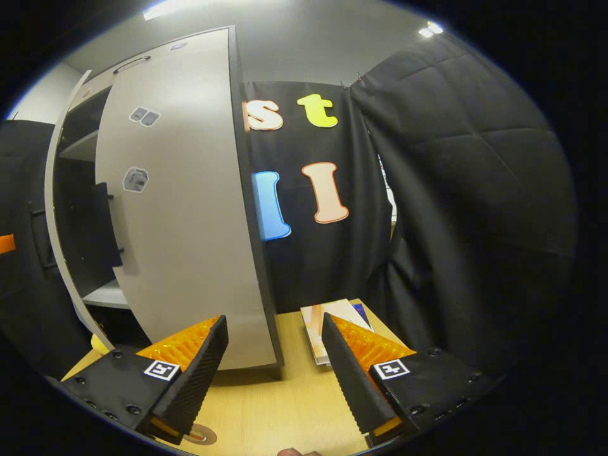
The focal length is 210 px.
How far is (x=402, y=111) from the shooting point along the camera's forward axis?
64.9cm

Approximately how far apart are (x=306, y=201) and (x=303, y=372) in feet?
2.47

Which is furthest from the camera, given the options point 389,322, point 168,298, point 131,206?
point 389,322

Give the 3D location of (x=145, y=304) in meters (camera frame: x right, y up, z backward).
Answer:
(-0.291, -0.165, -0.263)

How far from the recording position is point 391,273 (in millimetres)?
986

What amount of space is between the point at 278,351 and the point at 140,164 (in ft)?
1.59

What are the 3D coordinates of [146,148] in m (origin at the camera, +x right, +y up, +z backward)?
(-0.239, 0.146, -0.219)

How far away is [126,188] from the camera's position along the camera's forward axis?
0.717 feet

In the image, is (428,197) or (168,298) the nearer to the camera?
(168,298)

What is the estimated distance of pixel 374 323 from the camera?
64.8 cm

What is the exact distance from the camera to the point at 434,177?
0.63 m

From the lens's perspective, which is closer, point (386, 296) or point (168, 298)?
point (168, 298)

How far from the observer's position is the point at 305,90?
0.91 metres

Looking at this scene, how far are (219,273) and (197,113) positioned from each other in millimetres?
299

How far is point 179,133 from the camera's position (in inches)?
9.27

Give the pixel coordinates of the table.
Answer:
(273, 411)

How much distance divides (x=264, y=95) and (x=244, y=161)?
0.88m

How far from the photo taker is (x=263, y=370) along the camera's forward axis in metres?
0.44
